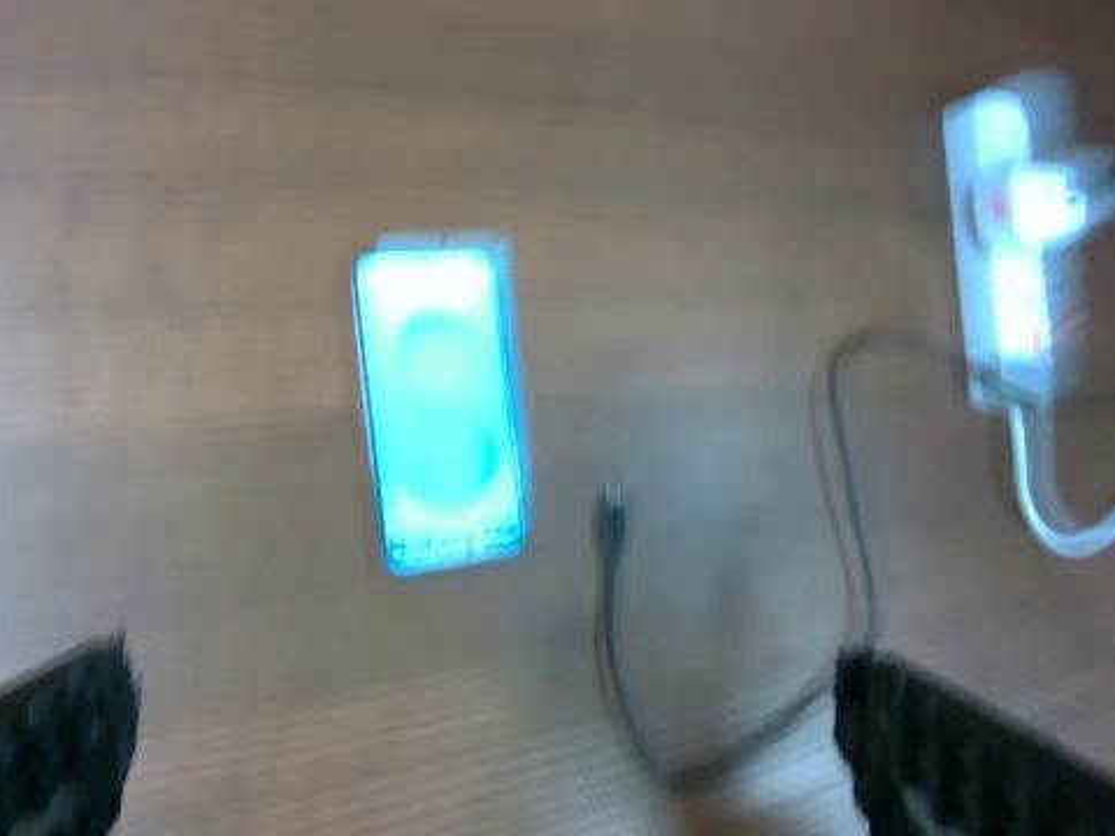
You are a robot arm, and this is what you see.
Input: How much is the width of the phone at x=435, y=323? Use millimetres.
Output: Approx. 77 mm
Input: Depth of the phone at x=435, y=323 from the viewer? Use millimetres.
Output: Approx. 358 mm
Input: Please tell me how long the phone at x=435, y=323 is. Use millimetres.
Output: Approx. 158 mm
